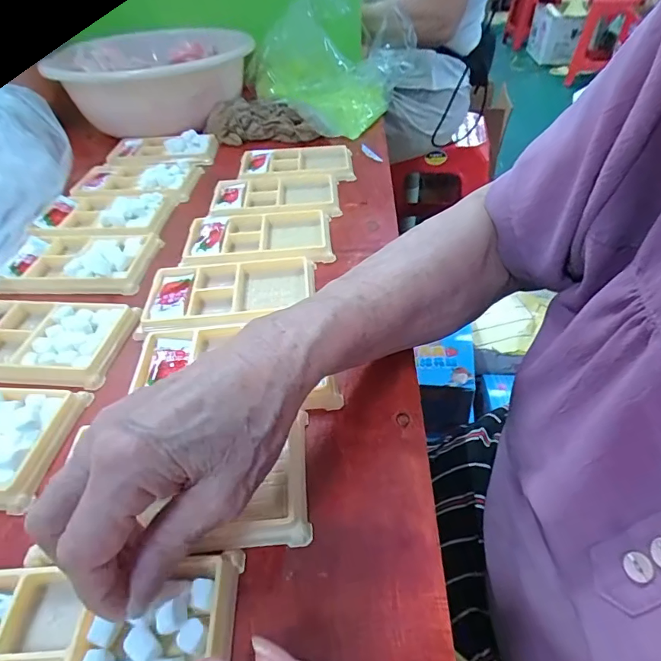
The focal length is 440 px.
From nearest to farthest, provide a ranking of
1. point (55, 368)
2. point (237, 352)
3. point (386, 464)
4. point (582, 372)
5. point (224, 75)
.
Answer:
point (237, 352)
point (582, 372)
point (386, 464)
point (55, 368)
point (224, 75)

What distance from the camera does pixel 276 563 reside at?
0.706ft

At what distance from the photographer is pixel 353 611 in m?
0.198

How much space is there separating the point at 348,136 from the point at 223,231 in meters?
0.276

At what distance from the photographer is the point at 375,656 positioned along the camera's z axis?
0.609 ft

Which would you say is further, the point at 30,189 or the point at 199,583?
the point at 30,189

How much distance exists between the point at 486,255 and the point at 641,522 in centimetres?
16.4

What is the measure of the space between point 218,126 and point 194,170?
0.109m

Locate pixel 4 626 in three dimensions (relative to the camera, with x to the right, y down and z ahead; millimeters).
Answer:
(-139, 126, 189)

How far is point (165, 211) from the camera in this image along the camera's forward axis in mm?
462

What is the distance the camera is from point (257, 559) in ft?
0.711

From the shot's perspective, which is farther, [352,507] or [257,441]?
[352,507]

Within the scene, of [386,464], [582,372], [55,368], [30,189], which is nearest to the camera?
[582,372]

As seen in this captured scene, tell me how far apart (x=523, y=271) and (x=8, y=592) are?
0.324 m

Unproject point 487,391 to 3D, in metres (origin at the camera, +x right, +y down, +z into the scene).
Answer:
(0.295, 0.114, 0.835)

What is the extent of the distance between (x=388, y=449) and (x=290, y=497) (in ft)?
0.215

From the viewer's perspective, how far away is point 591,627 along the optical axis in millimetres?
213

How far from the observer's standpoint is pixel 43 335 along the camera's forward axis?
0.328m

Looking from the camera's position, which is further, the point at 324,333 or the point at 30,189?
the point at 30,189

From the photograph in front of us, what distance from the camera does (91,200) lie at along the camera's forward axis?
0.479m

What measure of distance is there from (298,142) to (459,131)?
2.209ft

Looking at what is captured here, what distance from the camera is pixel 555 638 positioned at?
0.800ft

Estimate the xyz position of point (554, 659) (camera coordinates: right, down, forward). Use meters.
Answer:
(0.122, 0.180, 0.243)
